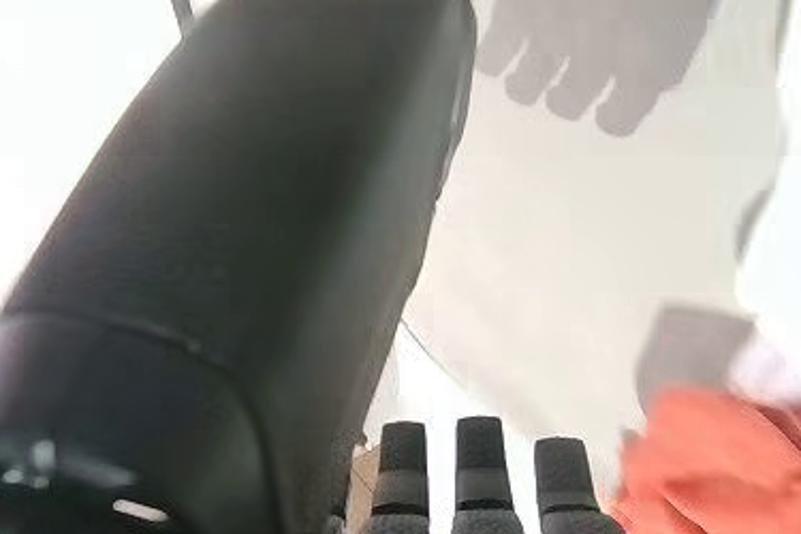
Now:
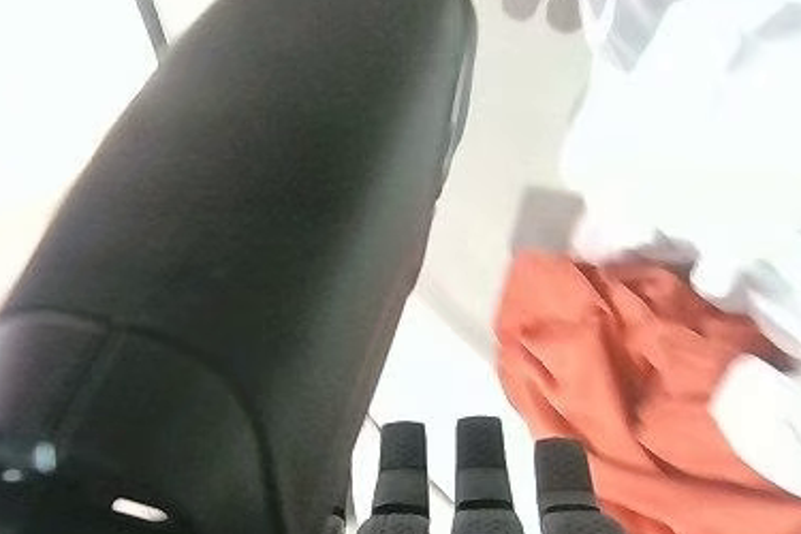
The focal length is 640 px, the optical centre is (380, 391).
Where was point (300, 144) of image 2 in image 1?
on the gripper
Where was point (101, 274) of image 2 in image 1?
on the gripper
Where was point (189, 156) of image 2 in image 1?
on the gripper
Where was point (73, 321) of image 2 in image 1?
on the gripper
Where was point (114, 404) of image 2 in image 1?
on the gripper
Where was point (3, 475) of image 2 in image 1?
on the gripper
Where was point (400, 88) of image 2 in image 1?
on the gripper
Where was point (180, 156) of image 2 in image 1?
on the gripper
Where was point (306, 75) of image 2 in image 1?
on the gripper
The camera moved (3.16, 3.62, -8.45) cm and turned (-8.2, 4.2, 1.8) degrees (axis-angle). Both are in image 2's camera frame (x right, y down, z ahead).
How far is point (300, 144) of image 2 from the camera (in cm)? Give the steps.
Match in image 1: it moves with the camera, so can't triangulate
Estimated depth ≈ 6.3 cm
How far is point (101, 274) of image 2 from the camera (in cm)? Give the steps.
Match in image 1: it moves with the camera, so can't triangulate
Estimated depth ≈ 5.4 cm
